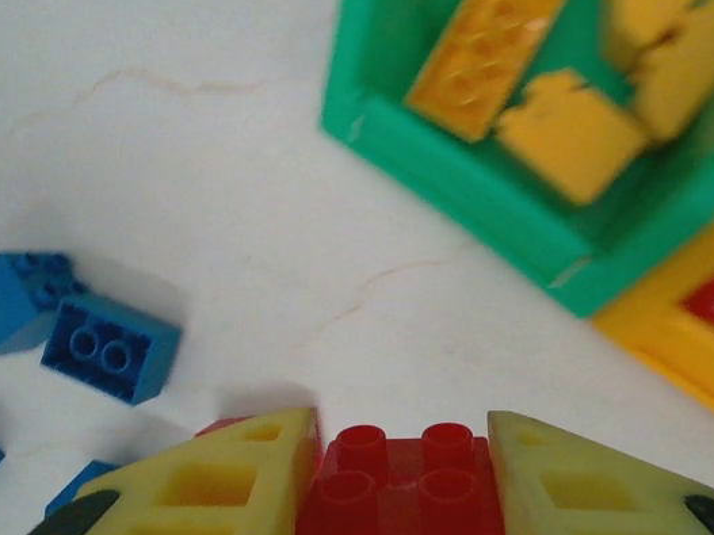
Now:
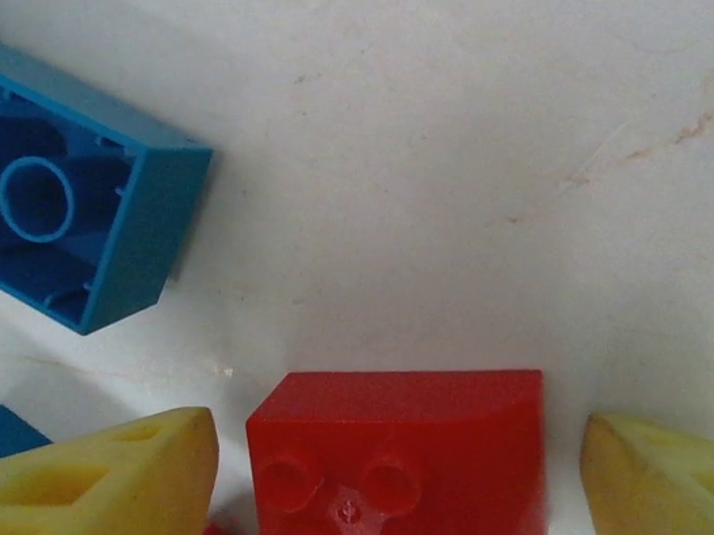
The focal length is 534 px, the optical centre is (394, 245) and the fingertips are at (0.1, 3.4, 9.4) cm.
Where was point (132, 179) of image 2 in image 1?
[150, 346]
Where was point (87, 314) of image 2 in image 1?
[134, 398]
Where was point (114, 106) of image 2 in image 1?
[142, 316]
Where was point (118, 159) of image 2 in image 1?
[144, 337]
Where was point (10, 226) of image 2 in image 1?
[103, 368]
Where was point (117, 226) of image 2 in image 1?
[145, 363]
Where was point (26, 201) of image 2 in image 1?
[111, 357]
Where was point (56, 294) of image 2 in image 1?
[122, 392]
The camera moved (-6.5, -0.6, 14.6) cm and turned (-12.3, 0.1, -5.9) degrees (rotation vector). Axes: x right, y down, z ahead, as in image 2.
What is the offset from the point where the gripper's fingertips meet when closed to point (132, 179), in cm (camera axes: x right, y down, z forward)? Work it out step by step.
Same point in image 1: (150, 346)
Lens distortion: small, but the parallax is too slight for a reliable depth
Depth ≈ 7.5 cm
Right of the camera = (x - centre x) * depth / focal length = (132 - 394) * 7.5 / 534 = -3.7 cm
Down from the camera = (y - centre y) * depth / focal length = (179 - 245) * 7.5 / 534 = -0.9 cm
Offset = (right, down, depth) - fingertips = (-3.7, -0.9, 7.5) - (0.1, 3.4, 9.4) = (-3.8, -4.3, -1.9) cm
Would the fingertips close on that exact spot? no
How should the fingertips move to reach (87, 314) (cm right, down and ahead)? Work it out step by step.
Same point in image 1: (134, 398)
Lens distortion: too large to triangulate
Depth ≈ 8.0 cm
Right of the camera = (x - centre x) * depth / focal length = (87 - 394) * 8.0 / 534 = -4.6 cm
Down from the camera = (y - centre y) * depth / focal length = (314 - 245) * 8.0 / 534 = 1.0 cm
Offset = (right, down, depth) - fingertips = (-4.6, 1.0, 8.0) - (0.1, 3.4, 9.4) = (-4.7, -2.4, -1.4) cm
Would the fingertips close on that exact spot? no
